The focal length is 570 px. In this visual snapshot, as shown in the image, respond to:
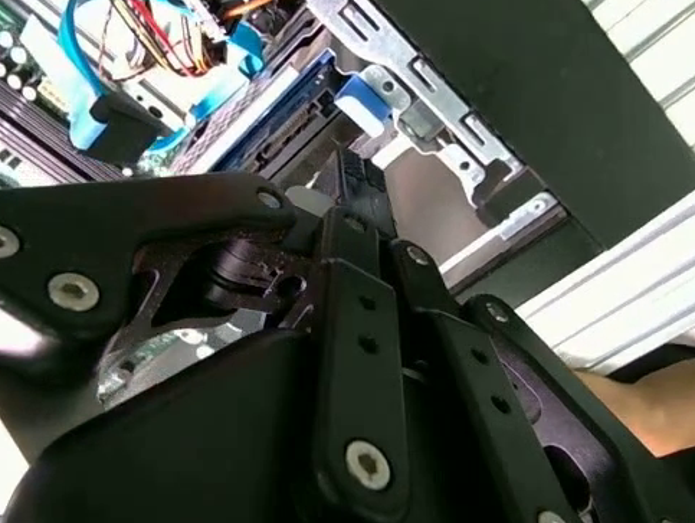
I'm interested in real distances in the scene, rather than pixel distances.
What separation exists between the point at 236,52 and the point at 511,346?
238mm

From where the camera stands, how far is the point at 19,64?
0.966 feet

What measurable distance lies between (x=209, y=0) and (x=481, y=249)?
0.366ft

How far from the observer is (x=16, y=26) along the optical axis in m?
0.28

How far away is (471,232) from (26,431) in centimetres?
15.3

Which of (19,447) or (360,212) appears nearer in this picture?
(19,447)

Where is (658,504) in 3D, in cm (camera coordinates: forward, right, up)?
(9.1, 4.7, -3.7)

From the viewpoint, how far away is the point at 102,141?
0.12m

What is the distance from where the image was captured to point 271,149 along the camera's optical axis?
182 mm

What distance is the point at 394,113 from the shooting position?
170 millimetres

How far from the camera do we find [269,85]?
176 mm

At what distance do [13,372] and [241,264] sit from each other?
52 mm

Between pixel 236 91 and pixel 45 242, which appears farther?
pixel 236 91

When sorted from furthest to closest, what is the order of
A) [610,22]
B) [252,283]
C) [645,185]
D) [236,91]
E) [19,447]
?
[610,22] → [236,91] → [645,185] → [252,283] → [19,447]

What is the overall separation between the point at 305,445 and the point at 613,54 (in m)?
0.13

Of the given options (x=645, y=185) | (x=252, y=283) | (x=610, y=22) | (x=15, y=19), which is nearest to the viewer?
(x=252, y=283)

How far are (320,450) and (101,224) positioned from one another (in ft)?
0.15

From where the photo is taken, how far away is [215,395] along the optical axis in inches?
2.92

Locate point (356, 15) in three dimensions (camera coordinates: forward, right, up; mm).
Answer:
(142, 2, 63)

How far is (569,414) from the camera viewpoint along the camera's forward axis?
0.348 ft

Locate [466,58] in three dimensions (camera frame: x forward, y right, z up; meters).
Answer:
(0.145, 0.031, 0.052)

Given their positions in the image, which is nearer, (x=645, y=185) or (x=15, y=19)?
(x=645, y=185)

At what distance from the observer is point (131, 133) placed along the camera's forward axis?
125 millimetres
